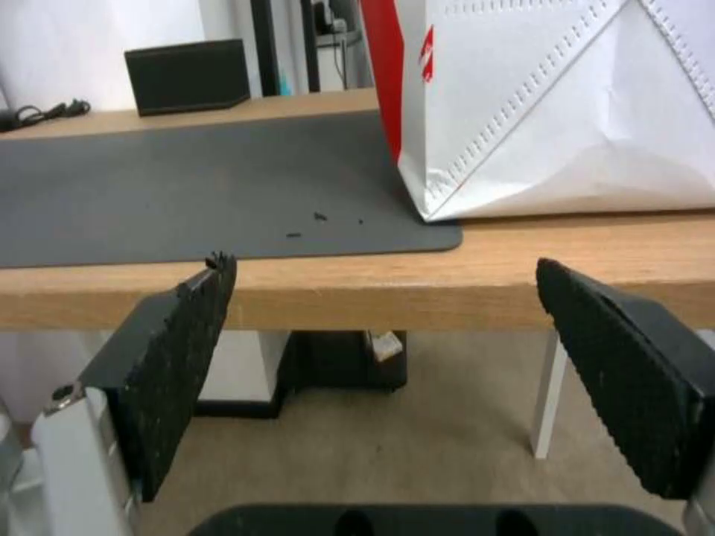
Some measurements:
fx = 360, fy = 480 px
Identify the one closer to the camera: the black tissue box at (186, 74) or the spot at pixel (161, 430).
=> spot at pixel (161, 430)
